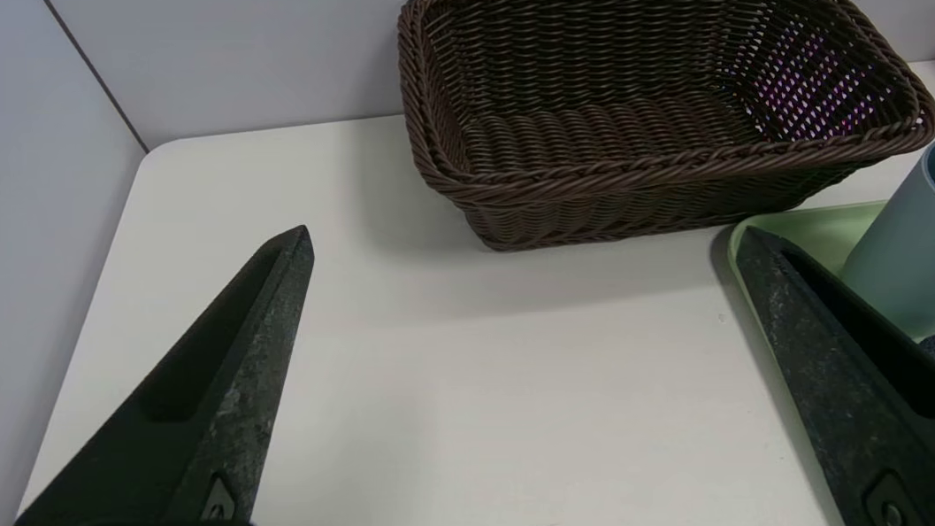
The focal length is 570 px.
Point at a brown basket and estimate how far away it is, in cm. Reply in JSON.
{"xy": [646, 100], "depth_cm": 46.5}
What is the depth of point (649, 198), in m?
0.340
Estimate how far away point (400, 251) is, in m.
0.396
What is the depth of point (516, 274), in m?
0.379
